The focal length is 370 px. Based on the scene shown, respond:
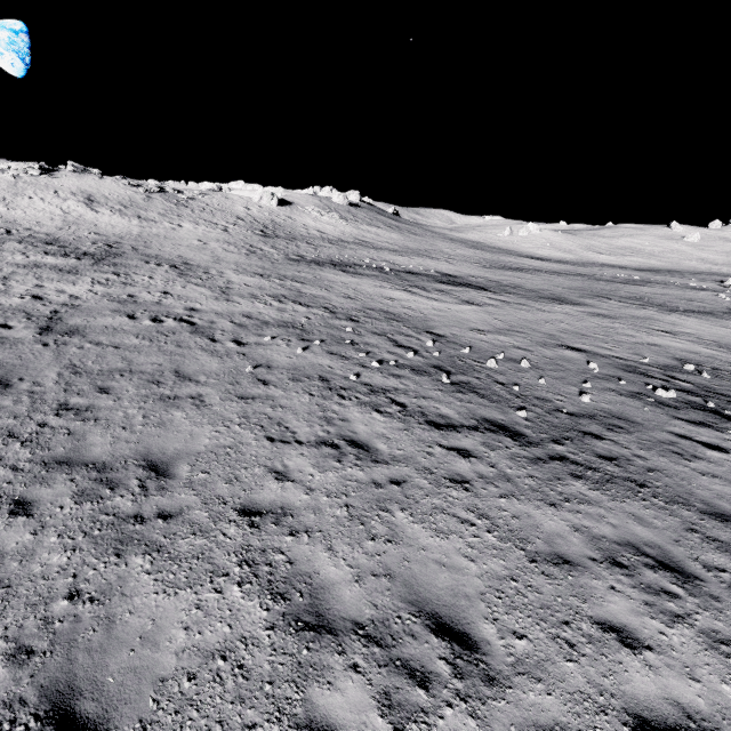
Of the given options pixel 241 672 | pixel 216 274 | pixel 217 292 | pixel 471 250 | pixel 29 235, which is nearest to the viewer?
pixel 241 672

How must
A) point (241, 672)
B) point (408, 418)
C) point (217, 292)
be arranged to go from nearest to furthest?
point (241, 672)
point (408, 418)
point (217, 292)

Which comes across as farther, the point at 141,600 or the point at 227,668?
the point at 141,600

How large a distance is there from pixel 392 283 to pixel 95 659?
25.8m

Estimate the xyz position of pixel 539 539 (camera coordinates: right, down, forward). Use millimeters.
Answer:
(3018, 3018, 6332)

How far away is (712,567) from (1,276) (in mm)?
27455

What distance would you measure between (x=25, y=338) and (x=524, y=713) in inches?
621

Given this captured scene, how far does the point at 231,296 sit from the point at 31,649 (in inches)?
656

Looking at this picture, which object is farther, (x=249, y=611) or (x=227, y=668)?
(x=249, y=611)

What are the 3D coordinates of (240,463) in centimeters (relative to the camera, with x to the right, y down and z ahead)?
(-254, 199, 743)

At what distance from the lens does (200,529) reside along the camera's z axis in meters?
5.87

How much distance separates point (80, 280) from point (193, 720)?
833 inches

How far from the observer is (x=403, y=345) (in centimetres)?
1504

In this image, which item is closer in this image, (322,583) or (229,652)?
(229,652)

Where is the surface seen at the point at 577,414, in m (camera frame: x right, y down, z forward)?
(6.34, 1.45, 10.93)

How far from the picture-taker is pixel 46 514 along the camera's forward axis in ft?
19.2

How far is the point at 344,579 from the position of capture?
5305 millimetres

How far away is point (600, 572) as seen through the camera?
582 centimetres

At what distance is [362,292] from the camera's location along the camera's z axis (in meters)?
23.4

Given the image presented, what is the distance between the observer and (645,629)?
5.04m

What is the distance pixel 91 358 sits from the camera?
36.5ft

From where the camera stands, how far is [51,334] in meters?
12.4

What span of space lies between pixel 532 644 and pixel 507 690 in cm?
72
